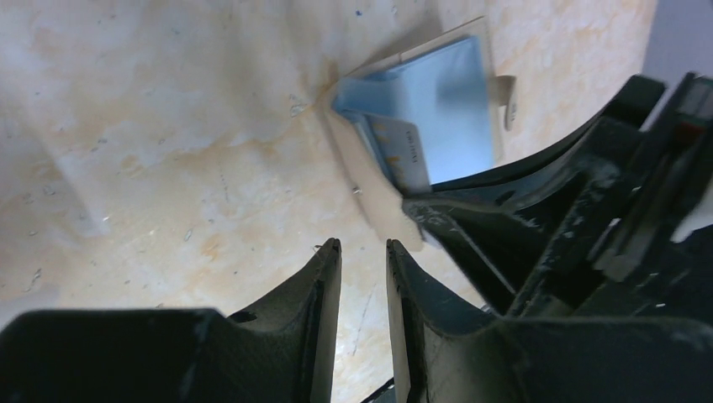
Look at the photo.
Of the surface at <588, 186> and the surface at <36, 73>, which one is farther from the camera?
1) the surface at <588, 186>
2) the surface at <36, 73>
2)

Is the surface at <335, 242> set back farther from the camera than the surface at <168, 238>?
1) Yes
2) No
2)

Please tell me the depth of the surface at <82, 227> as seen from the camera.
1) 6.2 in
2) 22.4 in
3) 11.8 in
1)

